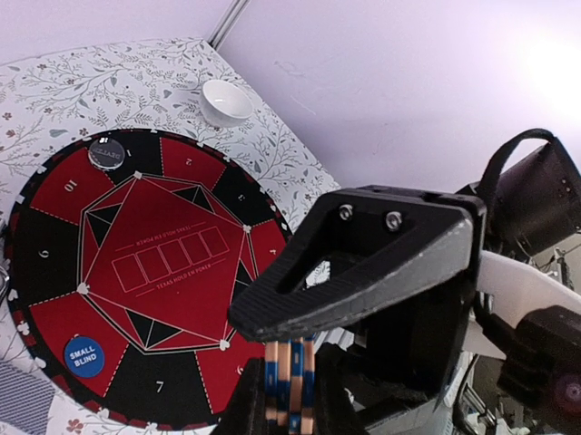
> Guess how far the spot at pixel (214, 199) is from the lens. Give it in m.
Depth: 0.522 m.
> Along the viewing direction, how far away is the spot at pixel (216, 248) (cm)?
It's about 47.4 cm away.
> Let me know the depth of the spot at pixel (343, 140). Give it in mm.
That's 807 mm.
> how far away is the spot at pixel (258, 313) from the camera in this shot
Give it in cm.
Depth: 7.9 cm.
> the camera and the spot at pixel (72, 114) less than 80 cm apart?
Yes.
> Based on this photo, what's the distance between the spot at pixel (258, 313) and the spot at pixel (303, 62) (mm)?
They're about 808 mm apart.
